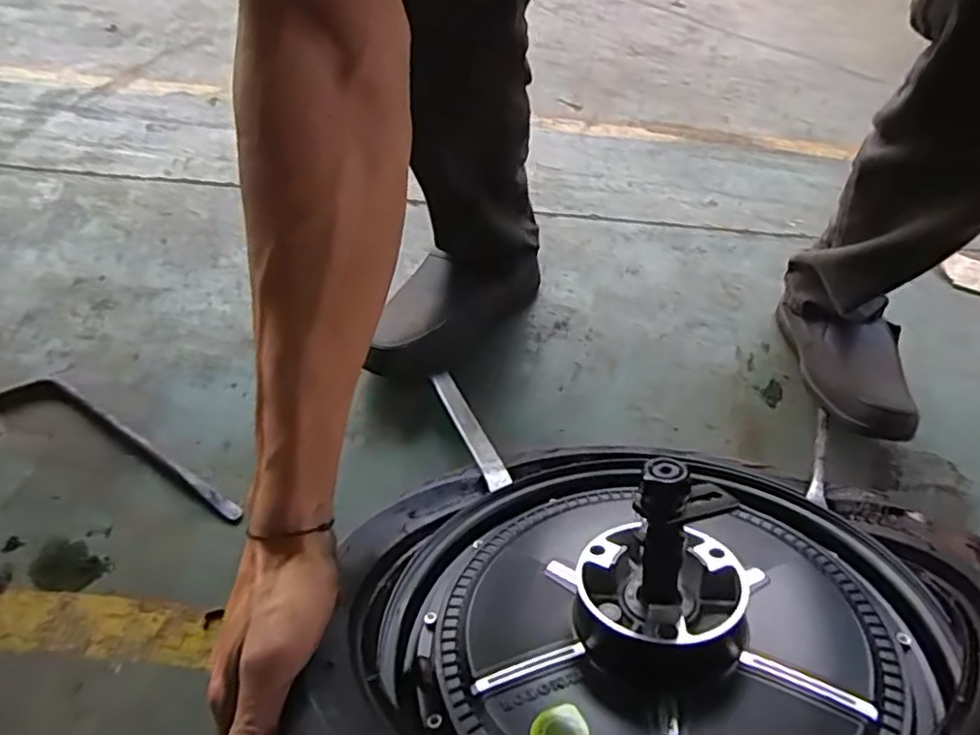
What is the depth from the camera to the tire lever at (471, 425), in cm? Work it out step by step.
Edge pixels: (440, 372), (502, 489)
Real span across the line of sight ≈ 11.8 cm
Span in pixels = √((502 - 440)² + (489 - 372)²) = 132 px
Focal length ≈ 650 px
Depth = focal length × real span / span in pixels = 650 × 11.8 / 132 = 58.1 cm
